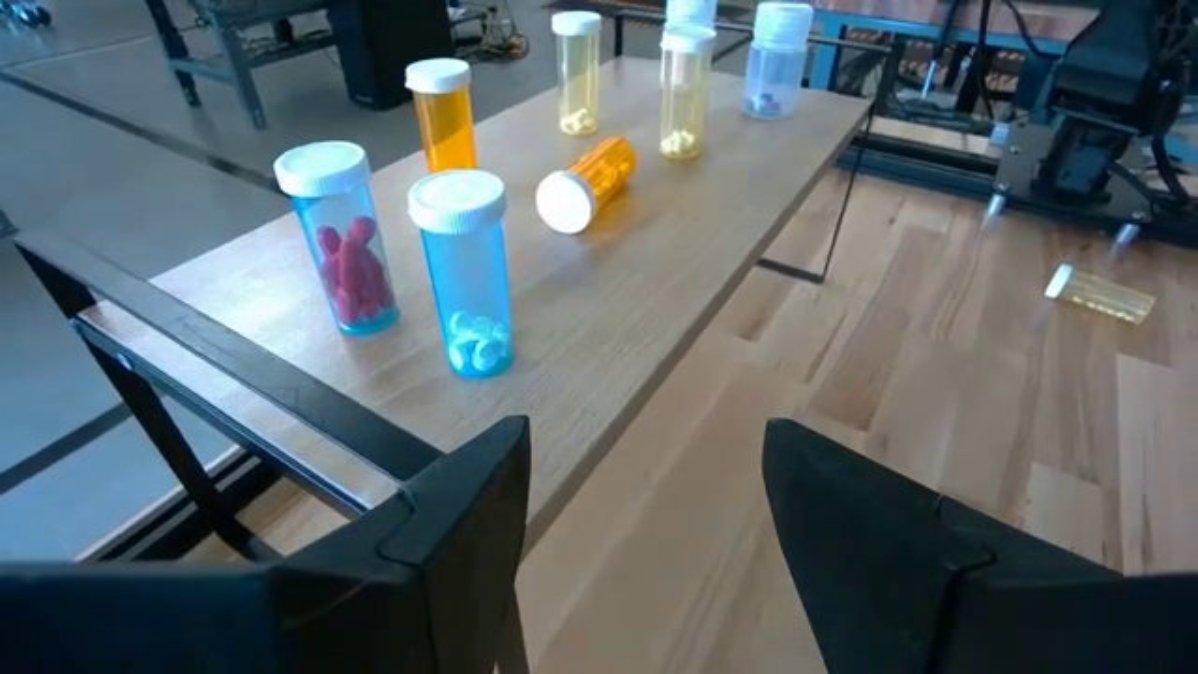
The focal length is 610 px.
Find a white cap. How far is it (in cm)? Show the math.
Position in the image: (322, 169)
Endpoints: (277, 178), (367, 160)
Size in pixels = √((367 - 277)² + (178 - 160)²) = 92 px
Actual size ≈ 2.7 cm
Depth = focal length · actual size / size in pixels = 610 · 2.7 / 92 = 17.9 cm
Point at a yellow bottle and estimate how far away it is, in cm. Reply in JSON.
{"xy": [575, 190], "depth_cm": 26.0}
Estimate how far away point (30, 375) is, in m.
1.636
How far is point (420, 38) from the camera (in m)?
3.217
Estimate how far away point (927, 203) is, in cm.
61.6
